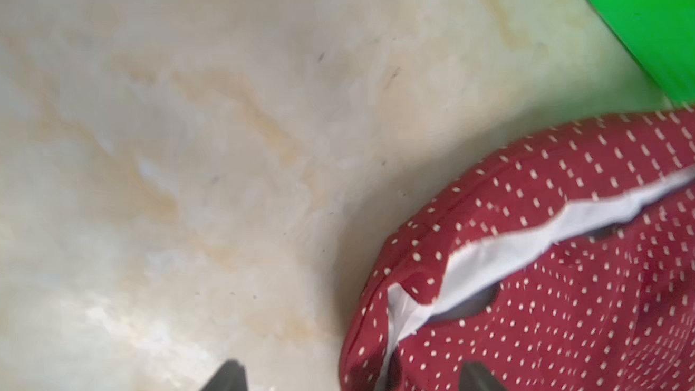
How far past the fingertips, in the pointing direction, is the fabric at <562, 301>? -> 9.9 centimetres.
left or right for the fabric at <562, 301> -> Right.
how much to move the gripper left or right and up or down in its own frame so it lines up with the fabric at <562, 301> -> 14.3 centimetres to the right, 8.7 centimetres down.
